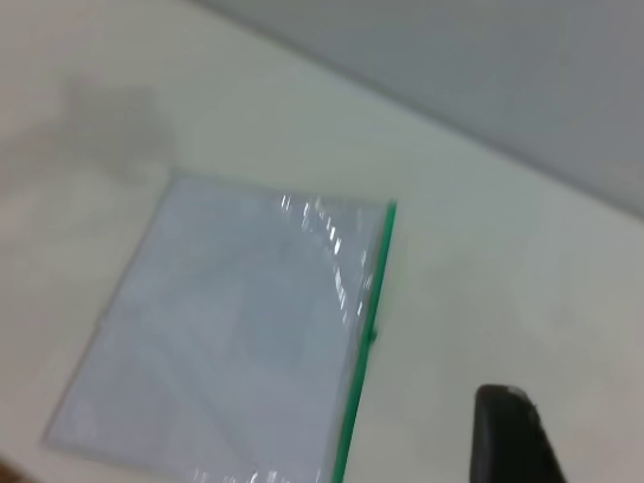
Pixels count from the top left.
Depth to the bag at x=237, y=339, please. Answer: 0.647 metres.
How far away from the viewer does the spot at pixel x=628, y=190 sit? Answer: 0.720 metres.
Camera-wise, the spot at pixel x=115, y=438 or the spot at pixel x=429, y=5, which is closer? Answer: The spot at pixel x=115, y=438.
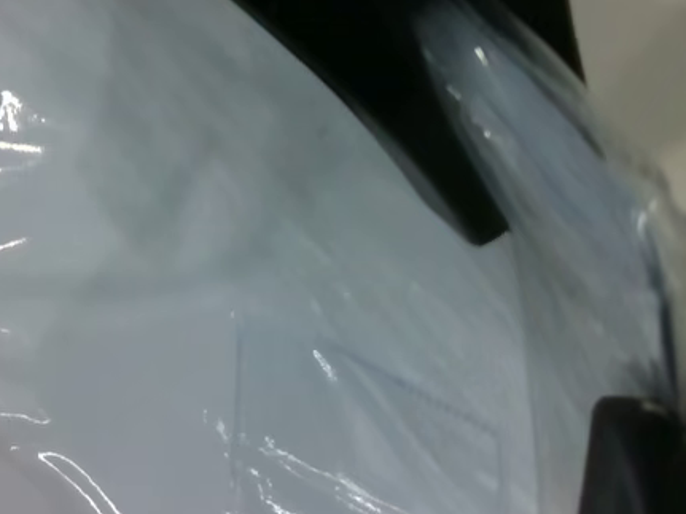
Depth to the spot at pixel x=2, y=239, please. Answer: 0.270 metres.
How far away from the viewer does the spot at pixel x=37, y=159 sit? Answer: 0.274 metres.
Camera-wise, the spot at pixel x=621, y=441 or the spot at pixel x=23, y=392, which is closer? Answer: The spot at pixel x=621, y=441.
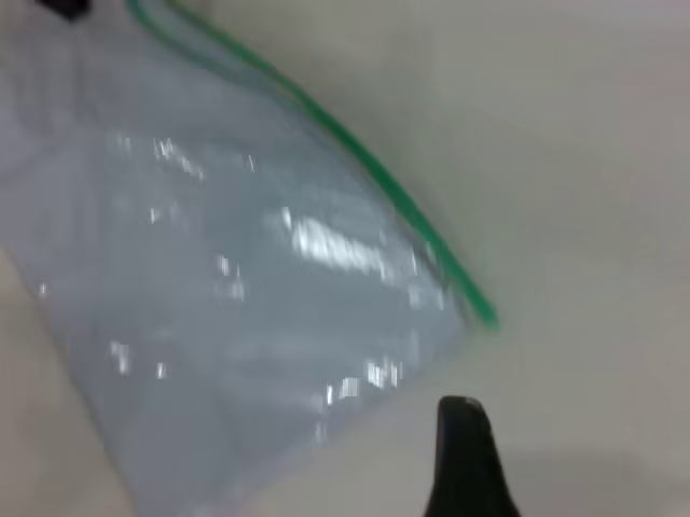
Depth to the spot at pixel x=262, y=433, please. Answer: 0.387 metres.
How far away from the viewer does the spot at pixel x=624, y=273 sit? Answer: 0.374 metres.
